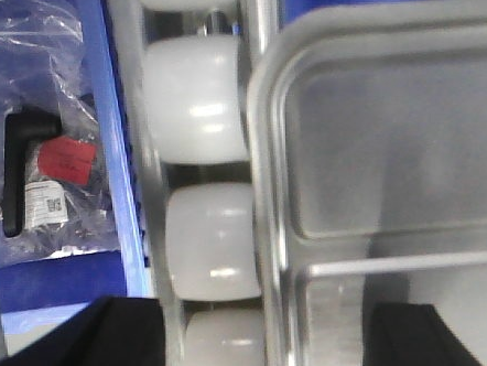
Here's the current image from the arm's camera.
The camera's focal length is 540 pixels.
the white rollers est. width: 2.1 centimeters
